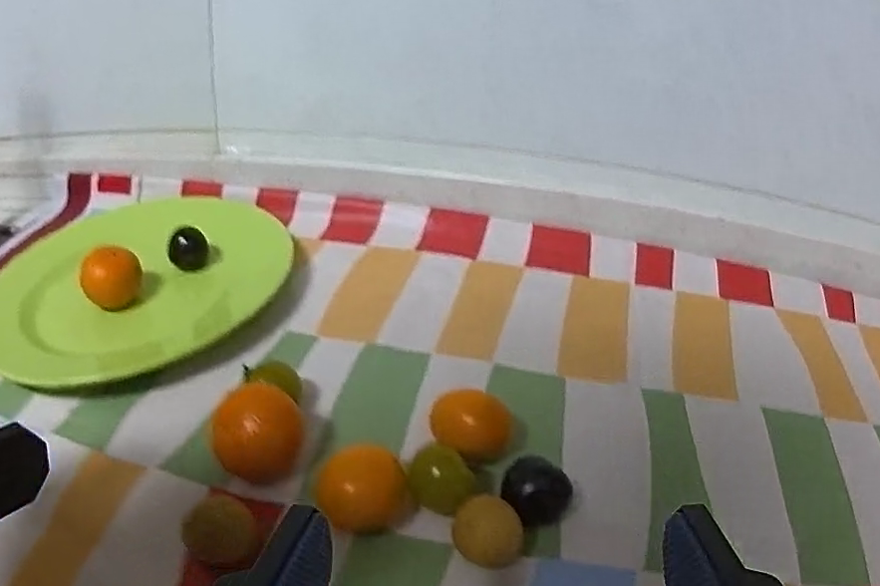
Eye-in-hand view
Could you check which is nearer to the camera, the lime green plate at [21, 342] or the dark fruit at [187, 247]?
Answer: That's the lime green plate.
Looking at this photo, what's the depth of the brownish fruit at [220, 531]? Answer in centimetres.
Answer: Close to 19.6 centimetres.
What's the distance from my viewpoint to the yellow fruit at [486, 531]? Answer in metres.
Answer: Roughly 0.211 metres from the viewpoint.
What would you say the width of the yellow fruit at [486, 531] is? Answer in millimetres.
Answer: 28 millimetres
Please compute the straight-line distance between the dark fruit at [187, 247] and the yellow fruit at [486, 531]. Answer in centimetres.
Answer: 27.0 centimetres or so.
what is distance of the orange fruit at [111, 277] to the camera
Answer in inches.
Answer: It's roughly 12.0 inches from the lens.
